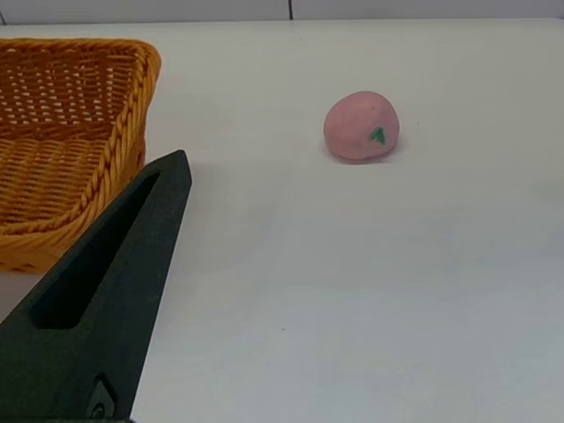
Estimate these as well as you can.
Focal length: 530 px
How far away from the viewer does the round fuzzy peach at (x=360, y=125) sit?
The camera is 15.8 in from the round fuzzy peach at (x=360, y=125).
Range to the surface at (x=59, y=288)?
3.5 in.
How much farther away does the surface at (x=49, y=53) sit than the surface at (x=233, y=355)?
by 4.9 in
